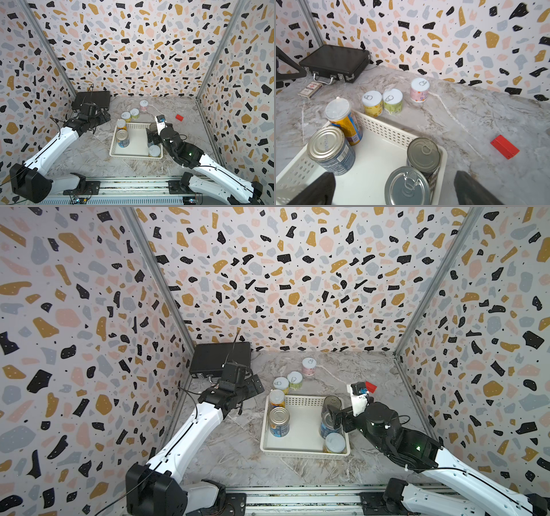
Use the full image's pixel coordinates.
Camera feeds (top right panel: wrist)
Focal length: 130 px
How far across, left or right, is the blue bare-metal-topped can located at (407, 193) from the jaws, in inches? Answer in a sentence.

Measured left/right from the fingertips, the blue bare-metal-topped can located at (407, 193) sits 0.8 inches right.

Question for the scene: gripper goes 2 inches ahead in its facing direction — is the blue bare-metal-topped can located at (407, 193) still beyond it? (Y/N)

Y

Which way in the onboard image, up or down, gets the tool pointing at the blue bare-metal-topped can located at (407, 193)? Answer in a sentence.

For the jaws to point directly at the blue bare-metal-topped can located at (407, 193), the camera frame direction is down.

